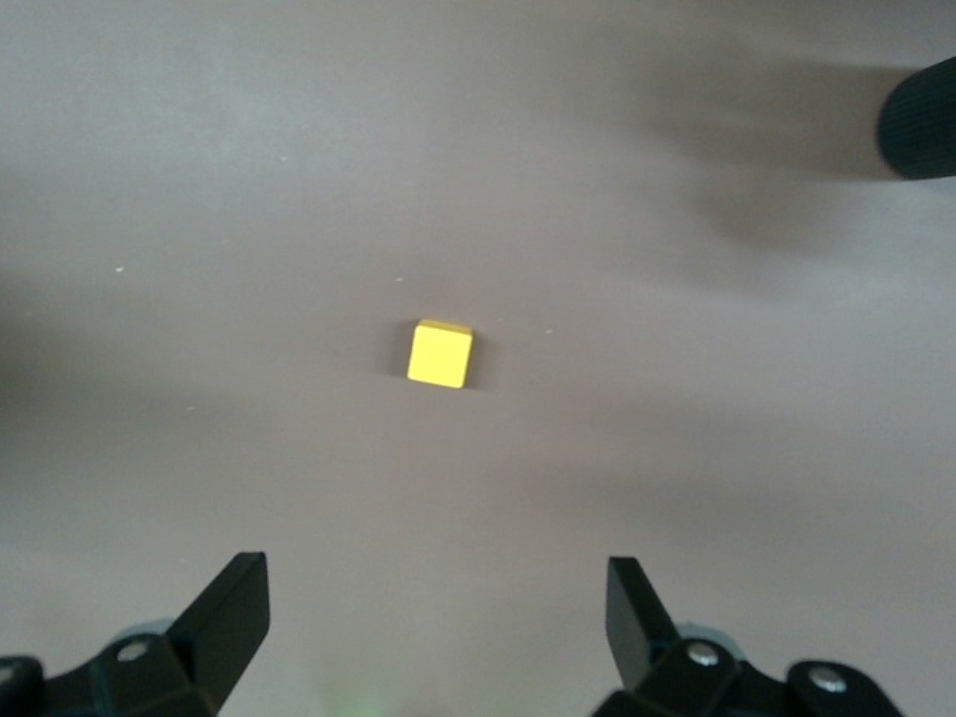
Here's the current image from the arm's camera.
width across the block: 2.1 inches
the block distance from viewpoint: 20.3 inches
